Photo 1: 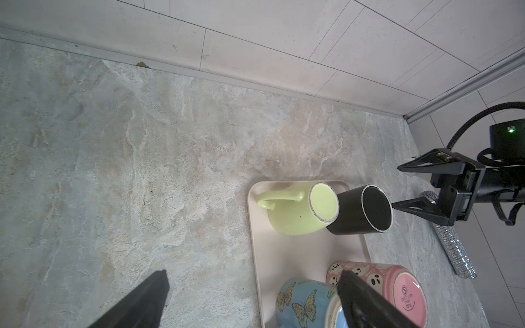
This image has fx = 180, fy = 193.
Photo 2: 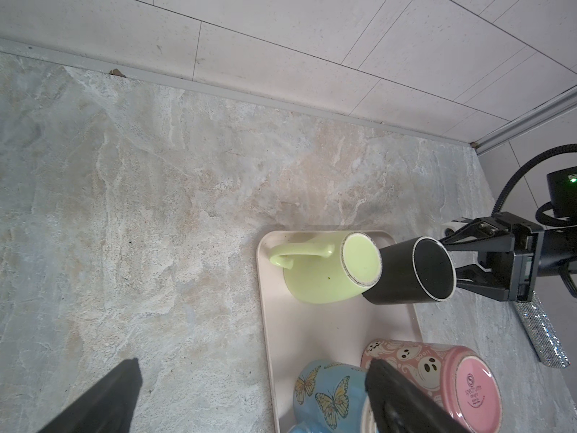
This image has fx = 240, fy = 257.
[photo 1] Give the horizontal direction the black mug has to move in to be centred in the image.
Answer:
Left.
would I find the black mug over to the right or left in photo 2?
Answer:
Right.
